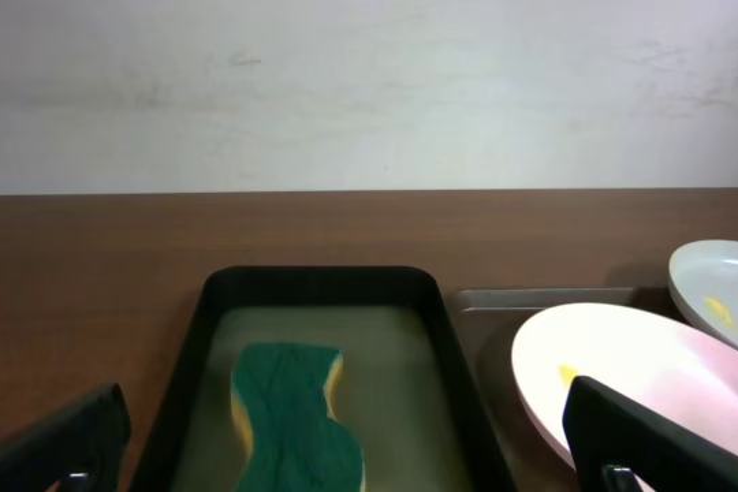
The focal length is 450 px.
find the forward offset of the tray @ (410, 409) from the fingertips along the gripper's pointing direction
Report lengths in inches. 5.9 in
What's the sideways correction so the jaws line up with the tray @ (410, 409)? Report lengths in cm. Right 4.2 cm
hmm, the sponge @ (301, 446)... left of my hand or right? Left
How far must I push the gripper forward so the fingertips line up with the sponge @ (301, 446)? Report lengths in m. 0.098 m
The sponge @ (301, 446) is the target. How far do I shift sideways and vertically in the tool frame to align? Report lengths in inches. Left 1.0 in, then down 5.2 in
